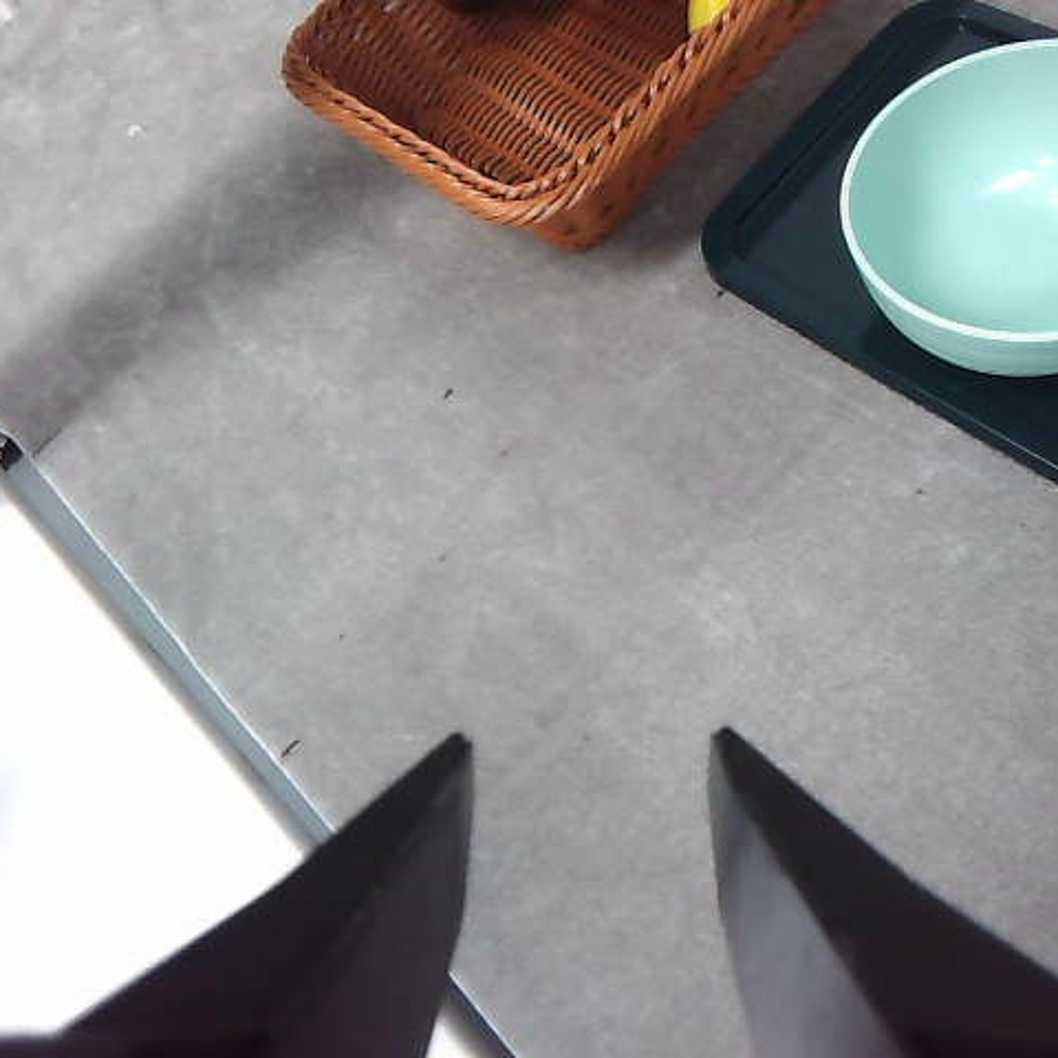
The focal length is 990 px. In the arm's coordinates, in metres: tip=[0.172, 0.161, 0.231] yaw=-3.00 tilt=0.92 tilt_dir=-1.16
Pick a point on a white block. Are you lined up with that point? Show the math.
White block: at (18, 814)
Where the gripper would land if lowered straight down: (813, 948)
Offset right in the picture ~ -0.308 m
Offset up in the picture ~ 0.055 m
Picture right, in the arm's axes = (cos(yaw), sin(yaw)) = (cos(-3.00), sin(-3.00)) = (-0.990, -0.141)
Picture up, in the arm's axes = (-sin(yaw), cos(yaw)) = (0.141, -0.990)
Move = offset right * picture right + offset up * picture up = -0.308 * (-0.990, -0.141) + 0.055 * (0.141, -0.990) = (0.313, -0.011) m
New position = tip + move = (0.172, 0.161) + (0.313, -0.011) = (0.485, 0.150) m
Distance to move = sqrt(0.313**2 + (-0.011)**2) = 0.313 m
Lined up (within 0.02 m)? 0.313 >= 0.02, so no
